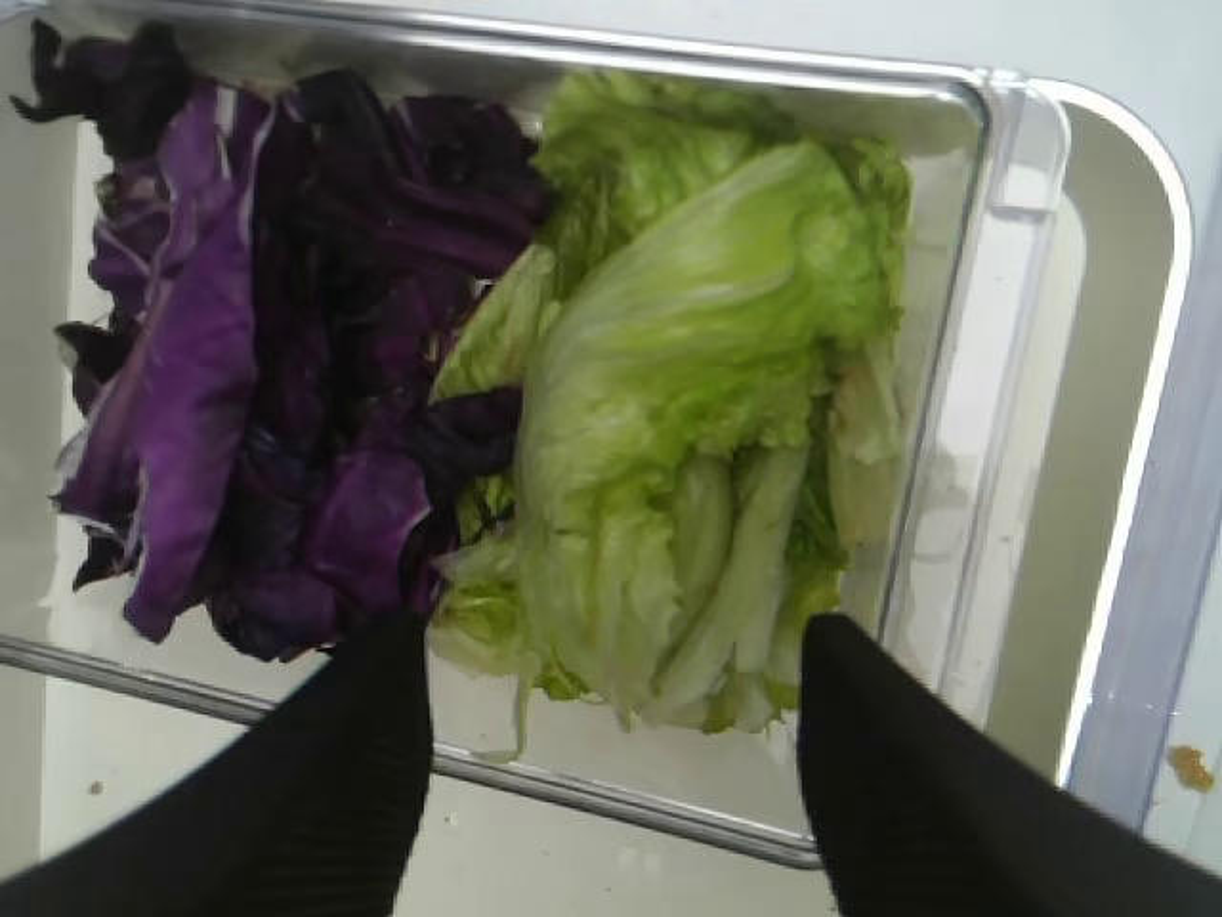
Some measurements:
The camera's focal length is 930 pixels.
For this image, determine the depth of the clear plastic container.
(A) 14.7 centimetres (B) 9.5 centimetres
A
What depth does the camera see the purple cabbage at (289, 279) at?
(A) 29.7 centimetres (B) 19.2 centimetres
B
